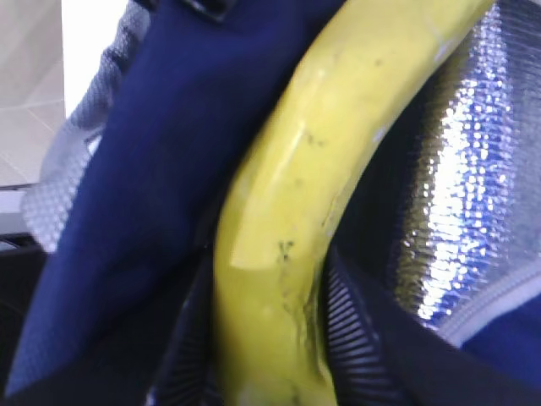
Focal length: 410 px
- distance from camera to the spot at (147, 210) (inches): 3.5
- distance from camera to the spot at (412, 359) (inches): 2.6
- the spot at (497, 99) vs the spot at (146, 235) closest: spot at (146, 235)
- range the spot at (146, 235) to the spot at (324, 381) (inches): 2.1
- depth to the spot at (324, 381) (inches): 3.9
